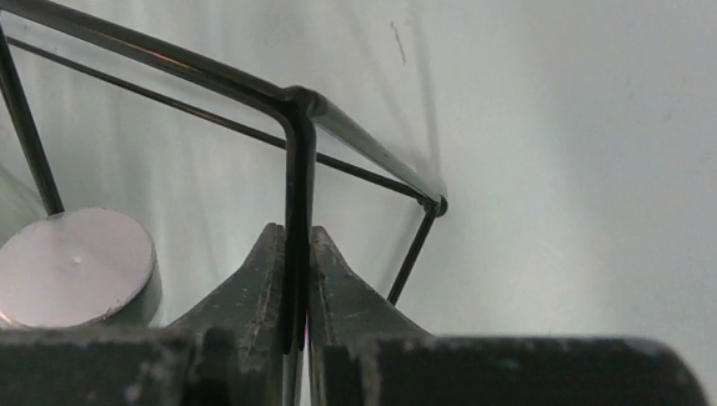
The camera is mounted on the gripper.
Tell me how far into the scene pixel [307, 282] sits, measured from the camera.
Estimated at 112 millimetres.
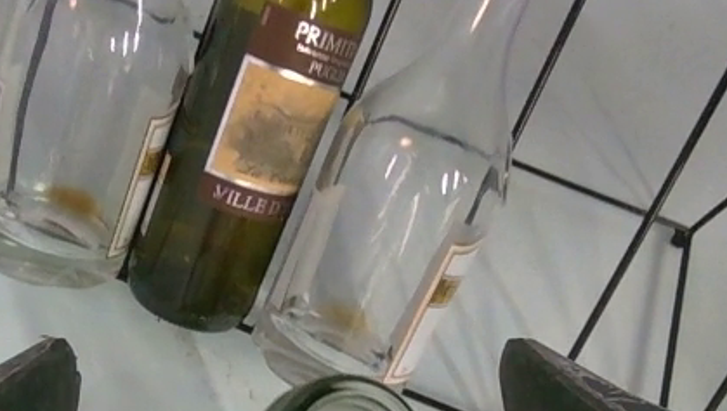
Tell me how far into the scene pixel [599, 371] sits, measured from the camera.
Estimated at 492 millimetres.
